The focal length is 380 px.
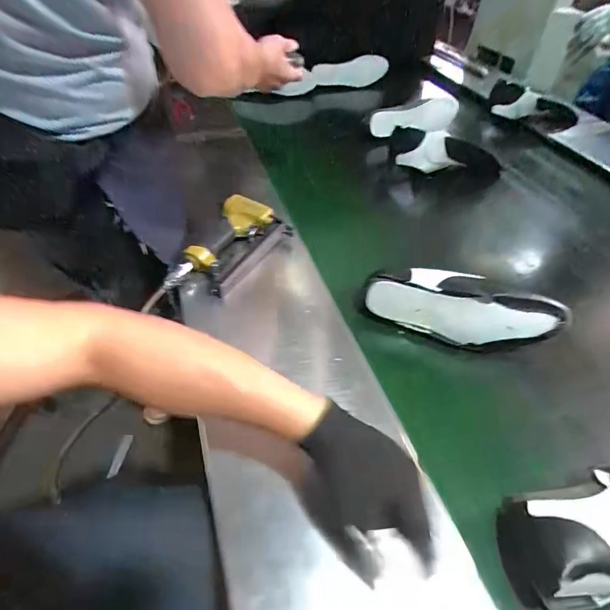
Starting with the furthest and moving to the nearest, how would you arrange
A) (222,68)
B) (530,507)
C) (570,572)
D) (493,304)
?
(222,68), (493,304), (530,507), (570,572)

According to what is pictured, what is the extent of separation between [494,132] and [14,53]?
1.231m

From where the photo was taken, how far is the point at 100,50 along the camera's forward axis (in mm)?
418

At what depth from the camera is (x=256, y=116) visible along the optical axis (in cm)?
123.3

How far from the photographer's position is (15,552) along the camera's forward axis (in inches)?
16.32

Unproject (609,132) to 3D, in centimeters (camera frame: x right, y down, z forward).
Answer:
(84.9, -48.1, 107.0)

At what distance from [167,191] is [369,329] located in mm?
368

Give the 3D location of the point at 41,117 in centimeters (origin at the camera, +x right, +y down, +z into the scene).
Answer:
(-31.4, -22.3, 45.7)

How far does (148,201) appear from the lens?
1.871ft

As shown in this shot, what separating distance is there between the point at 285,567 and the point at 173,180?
1.646ft

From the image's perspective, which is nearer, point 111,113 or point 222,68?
point 111,113

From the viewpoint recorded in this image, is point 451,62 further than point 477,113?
Yes

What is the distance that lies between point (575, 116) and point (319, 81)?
77.8cm

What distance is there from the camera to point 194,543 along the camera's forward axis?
0.470m

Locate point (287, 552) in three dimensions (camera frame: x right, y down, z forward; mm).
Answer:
(-17, 233, 361)

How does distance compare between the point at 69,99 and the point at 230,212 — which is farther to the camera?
the point at 230,212

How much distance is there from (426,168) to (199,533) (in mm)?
846

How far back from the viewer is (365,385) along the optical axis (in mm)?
477

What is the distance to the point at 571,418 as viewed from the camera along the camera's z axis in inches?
19.48

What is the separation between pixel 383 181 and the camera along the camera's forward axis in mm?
972

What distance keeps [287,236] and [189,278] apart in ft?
0.588

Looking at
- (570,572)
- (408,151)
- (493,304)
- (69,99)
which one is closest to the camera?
(570,572)

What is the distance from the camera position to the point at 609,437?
1.572 ft
